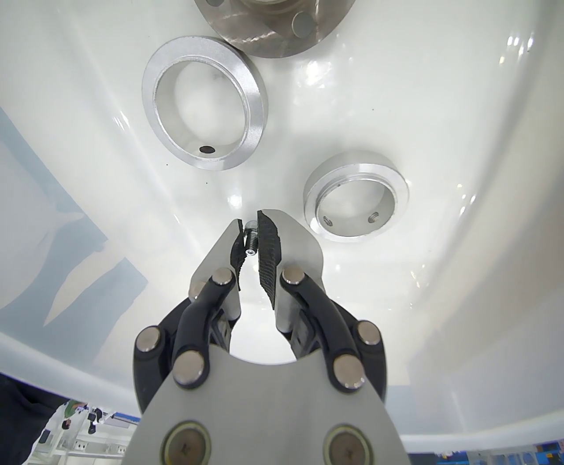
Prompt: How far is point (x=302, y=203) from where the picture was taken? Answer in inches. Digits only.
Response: 4.8

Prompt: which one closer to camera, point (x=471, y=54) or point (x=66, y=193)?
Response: point (x=471, y=54)

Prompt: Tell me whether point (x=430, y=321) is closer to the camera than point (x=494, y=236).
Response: No

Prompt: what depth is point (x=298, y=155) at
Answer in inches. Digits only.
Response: 4.1

